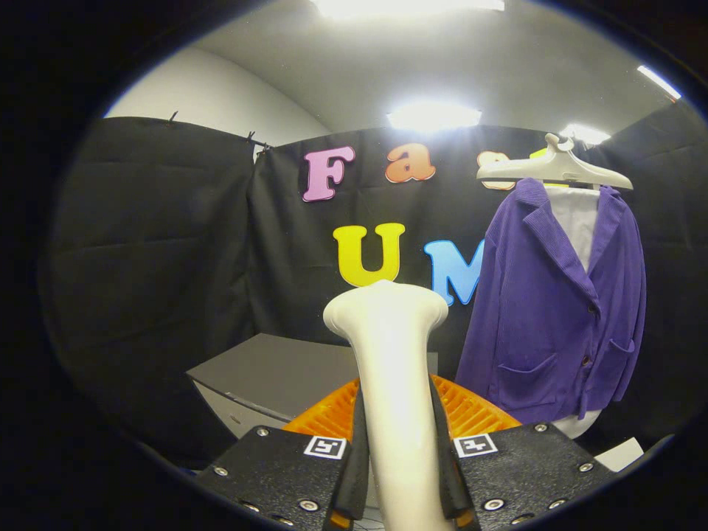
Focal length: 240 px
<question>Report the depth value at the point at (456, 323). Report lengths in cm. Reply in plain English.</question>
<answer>The distance from the camera to the point at (456, 323) is 92.6 cm.</answer>
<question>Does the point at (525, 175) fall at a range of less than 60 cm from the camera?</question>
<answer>Yes.</answer>
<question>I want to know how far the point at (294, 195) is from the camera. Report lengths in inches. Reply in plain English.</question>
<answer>The distance between the lens and the point at (294, 195) is 42.8 in.</answer>
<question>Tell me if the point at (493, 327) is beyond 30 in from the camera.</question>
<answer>No.</answer>
